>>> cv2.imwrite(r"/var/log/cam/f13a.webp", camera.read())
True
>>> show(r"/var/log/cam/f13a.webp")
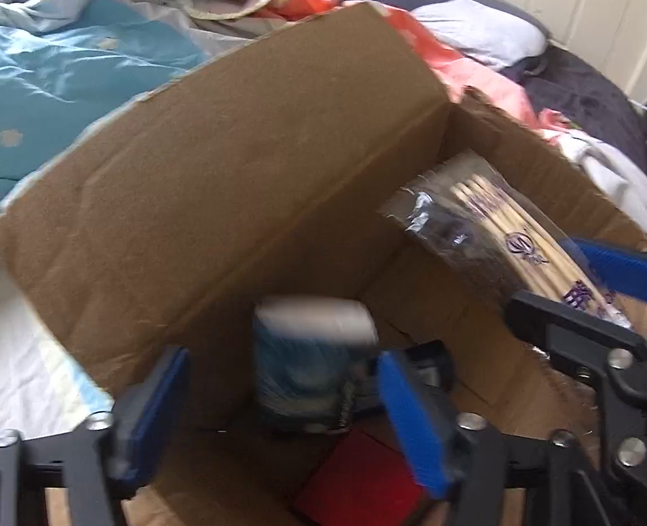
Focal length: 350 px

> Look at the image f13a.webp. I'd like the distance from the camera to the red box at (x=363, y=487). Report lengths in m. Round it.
0.18 m
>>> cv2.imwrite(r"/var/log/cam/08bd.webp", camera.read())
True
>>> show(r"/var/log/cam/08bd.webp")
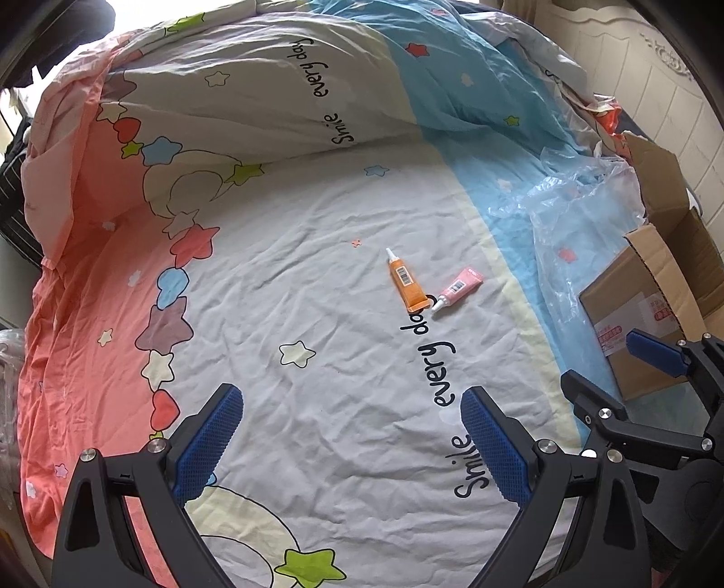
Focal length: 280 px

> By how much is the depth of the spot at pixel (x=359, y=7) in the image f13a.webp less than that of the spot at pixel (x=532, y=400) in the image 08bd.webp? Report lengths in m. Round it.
0.06 m
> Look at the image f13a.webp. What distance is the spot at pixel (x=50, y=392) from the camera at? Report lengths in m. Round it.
0.23 m
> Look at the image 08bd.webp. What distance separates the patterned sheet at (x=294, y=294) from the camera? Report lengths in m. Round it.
0.29 m
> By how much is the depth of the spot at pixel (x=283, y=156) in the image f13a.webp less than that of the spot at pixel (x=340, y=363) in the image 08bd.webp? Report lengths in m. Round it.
0.12 m
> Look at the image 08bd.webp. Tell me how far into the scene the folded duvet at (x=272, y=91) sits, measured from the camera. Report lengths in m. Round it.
0.29 m
